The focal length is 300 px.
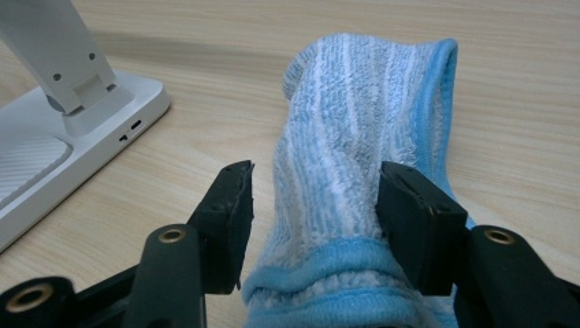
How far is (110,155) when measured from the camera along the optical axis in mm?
193

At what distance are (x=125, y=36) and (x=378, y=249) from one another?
14.12 inches

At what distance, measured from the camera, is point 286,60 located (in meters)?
0.256

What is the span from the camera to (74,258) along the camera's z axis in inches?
6.00

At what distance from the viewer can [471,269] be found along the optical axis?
0.062 metres

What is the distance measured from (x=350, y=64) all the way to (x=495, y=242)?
0.103m

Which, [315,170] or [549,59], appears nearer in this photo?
[315,170]

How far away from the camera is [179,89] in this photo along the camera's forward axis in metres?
0.244

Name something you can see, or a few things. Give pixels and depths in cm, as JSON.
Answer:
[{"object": "folded blue-striped cloth", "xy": [363, 129], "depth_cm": 12.1}]

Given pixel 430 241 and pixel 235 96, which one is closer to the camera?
pixel 430 241

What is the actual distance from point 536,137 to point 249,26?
0.858 ft

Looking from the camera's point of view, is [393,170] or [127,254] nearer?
[393,170]

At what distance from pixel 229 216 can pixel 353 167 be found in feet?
0.178

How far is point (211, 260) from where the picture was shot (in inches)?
2.79

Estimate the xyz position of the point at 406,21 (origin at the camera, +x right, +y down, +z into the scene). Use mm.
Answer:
(110, -134, 278)

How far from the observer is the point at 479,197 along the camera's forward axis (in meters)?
0.150

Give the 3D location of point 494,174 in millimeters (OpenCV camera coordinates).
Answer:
(110, 6, 158)

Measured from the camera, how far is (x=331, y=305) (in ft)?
0.271
